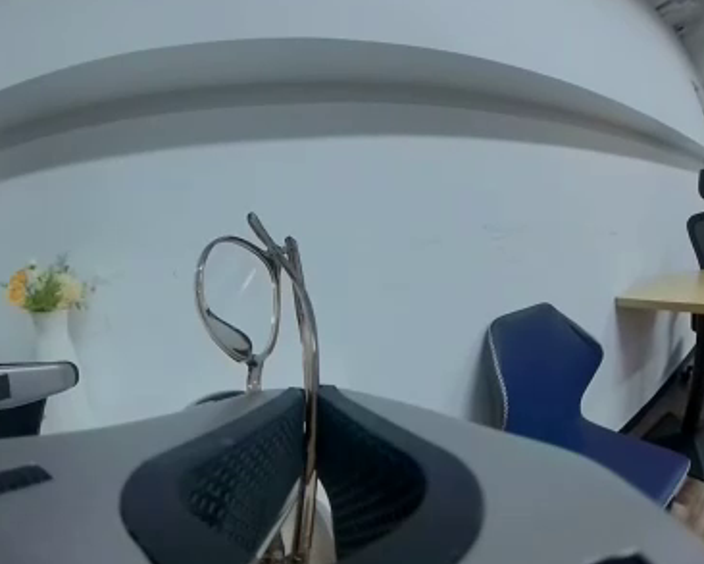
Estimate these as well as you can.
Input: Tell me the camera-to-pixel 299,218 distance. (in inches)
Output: 25.4
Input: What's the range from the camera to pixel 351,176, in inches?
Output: 26.8
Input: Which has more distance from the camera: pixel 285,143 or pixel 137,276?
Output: pixel 285,143
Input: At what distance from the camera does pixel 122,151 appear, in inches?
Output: 20.3
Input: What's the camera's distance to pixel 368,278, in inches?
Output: 27.4
